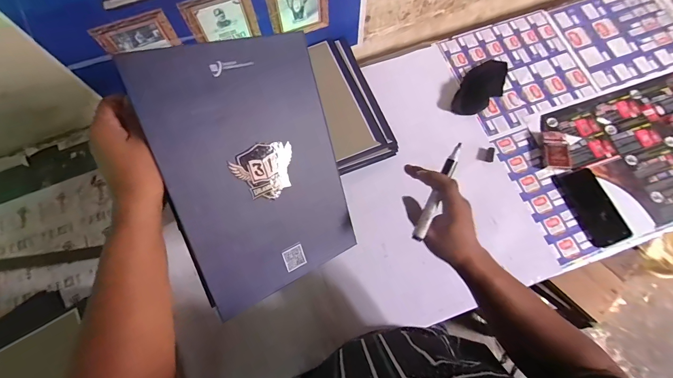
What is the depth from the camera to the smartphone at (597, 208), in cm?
67.8
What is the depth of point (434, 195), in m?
0.407
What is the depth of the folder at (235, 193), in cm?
39.0
